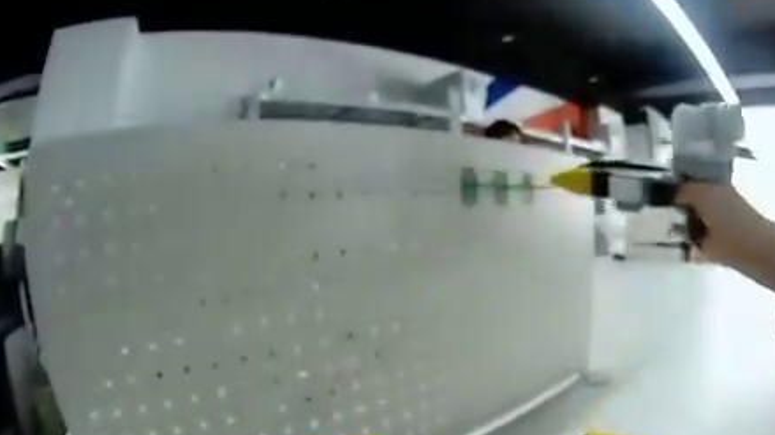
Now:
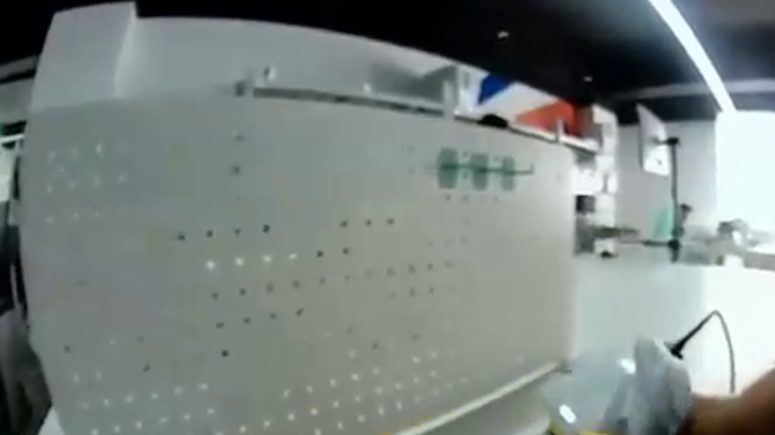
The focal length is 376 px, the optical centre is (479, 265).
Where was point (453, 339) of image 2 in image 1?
[471, 356]
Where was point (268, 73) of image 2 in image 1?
[273, 85]
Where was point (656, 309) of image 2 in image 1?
[674, 313]
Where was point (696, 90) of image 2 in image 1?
[701, 87]
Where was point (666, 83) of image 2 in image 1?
[672, 81]
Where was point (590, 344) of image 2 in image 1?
[609, 353]
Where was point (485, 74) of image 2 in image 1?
[491, 79]
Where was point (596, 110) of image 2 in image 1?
[602, 110]
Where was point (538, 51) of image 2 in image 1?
[543, 54]
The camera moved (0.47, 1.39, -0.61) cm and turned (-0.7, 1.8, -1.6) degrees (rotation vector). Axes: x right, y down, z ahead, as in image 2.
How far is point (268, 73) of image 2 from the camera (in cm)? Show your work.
Match in image 1: (273, 85)
Lens distortion: too large to triangulate
Depth by eye ~ 174.9 cm
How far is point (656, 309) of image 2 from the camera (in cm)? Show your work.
Match in image 1: (674, 313)
Lens distortion: too large to triangulate
Depth by eye ~ 96.9 cm
